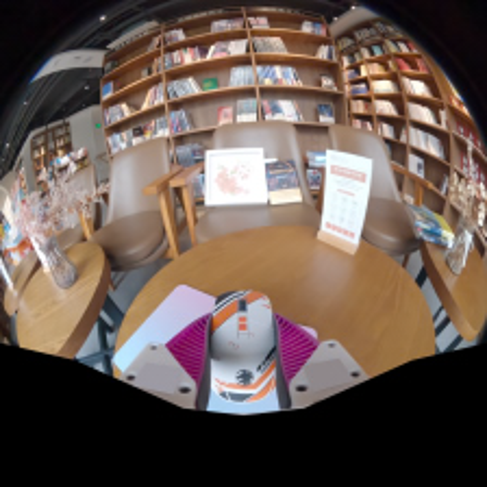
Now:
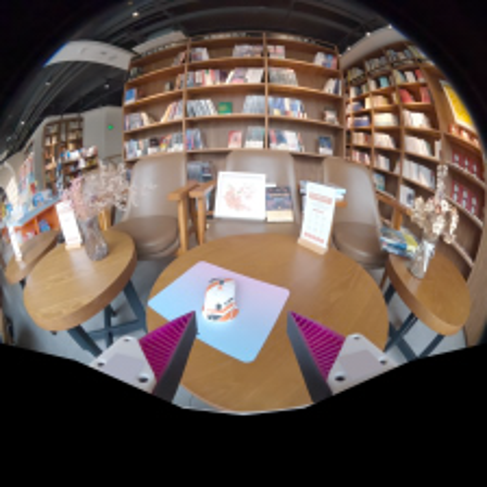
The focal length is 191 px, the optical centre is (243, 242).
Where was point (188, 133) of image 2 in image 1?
[172, 116]
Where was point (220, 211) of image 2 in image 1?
[212, 199]
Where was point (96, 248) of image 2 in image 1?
[63, 274]
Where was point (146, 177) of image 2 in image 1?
[126, 170]
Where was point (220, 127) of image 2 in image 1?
[207, 104]
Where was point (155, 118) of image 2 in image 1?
[136, 107]
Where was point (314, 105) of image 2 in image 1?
[308, 72]
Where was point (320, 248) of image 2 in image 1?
[350, 245]
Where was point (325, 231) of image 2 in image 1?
[356, 221]
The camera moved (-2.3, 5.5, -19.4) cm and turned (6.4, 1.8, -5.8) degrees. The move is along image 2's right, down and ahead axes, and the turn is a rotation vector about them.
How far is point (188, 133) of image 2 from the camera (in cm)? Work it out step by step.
Same point in image 1: (172, 116)
Lens distortion: too large to triangulate
Depth by eye ≈ 172.7 cm
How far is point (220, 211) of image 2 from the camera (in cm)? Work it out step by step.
Same point in image 1: (212, 199)
Lens distortion: small
With the camera's turn undone = (212, 199) rotated by (-6.4, -1.8, 5.8) degrees = (210, 218)
Disparity in x = 210 - 220 = -10 px
Pixels from centre = 210 - 243 = -33 px
Depth = (focal length · move right - pixels from centre · move ahead) / disparity = (191 · (-2.3) - (-33) · (-19.4)) / (-10) = (-439.3 - 640.2) / (-10) = -1079.5 / (-10) = 108.0 cm
